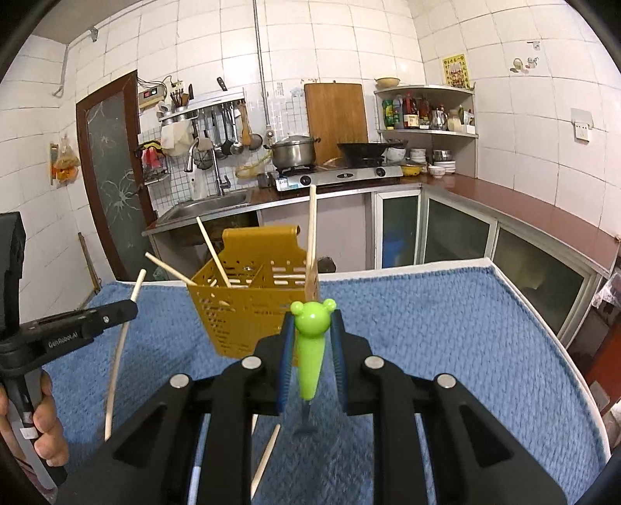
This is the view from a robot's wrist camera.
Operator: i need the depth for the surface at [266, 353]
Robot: 3.4 in.
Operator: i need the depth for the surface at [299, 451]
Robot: 7.4 in.
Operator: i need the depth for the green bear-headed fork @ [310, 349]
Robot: 4.9 in.
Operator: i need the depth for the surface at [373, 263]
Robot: 54.3 in.
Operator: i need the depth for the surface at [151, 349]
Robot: 12.7 in.
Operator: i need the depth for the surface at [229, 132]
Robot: 51.7 in.
